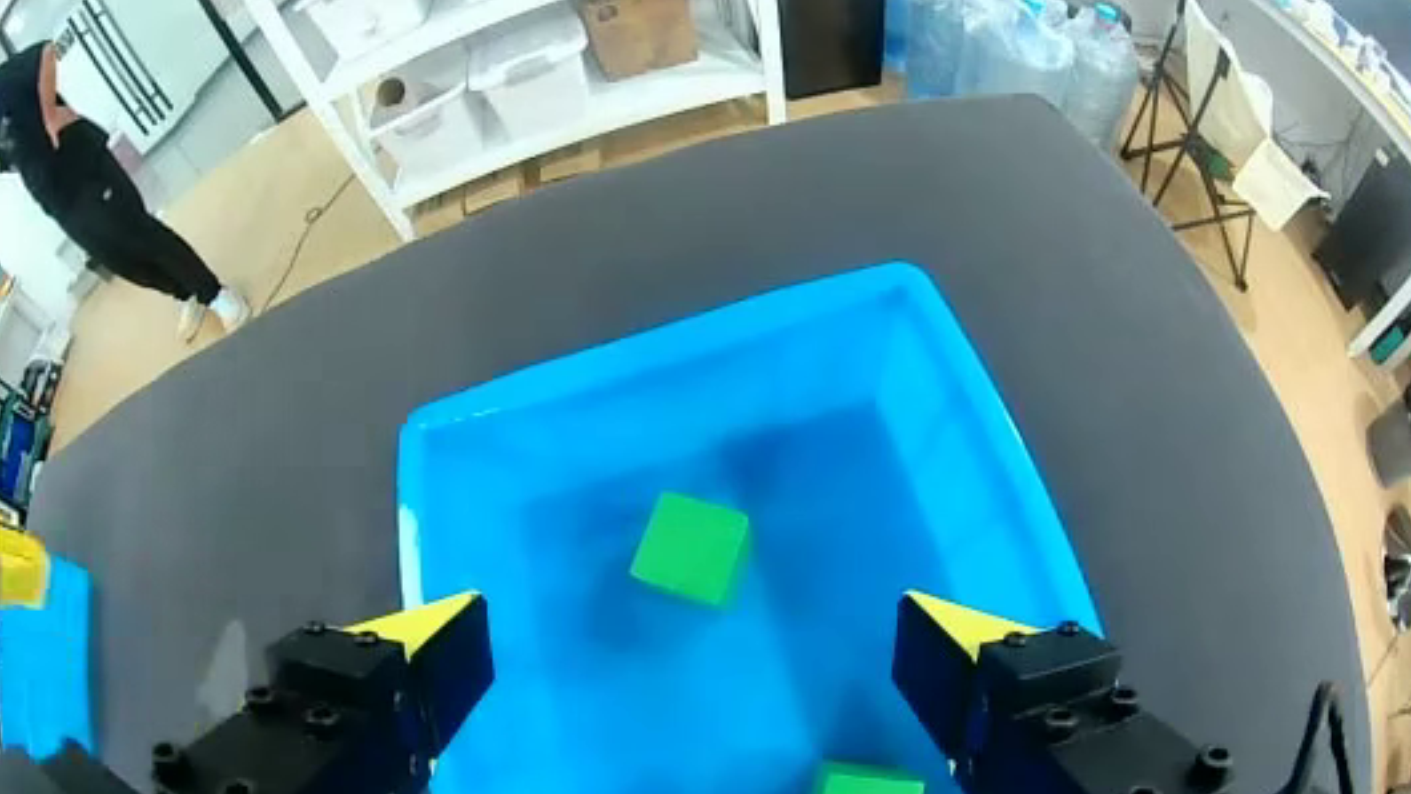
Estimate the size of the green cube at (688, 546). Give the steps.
True size ≈ 3.0 cm
Edge pixels: (645, 532), (738, 563)
Size in the image = √((738 − 645)² + (563 − 532)²) = 98 px
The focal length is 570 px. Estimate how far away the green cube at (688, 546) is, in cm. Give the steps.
Depth = focal length × true size / size in the image = 570 × 3.0 / 98 = 17.4 cm
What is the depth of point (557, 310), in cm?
26.5
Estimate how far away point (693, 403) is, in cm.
18.3
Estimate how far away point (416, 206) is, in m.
1.449
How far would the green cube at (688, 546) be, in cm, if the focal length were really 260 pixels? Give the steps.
Depth = focal length × true size / size in the image = 260 × 3.0 / 98 = 8.0 cm
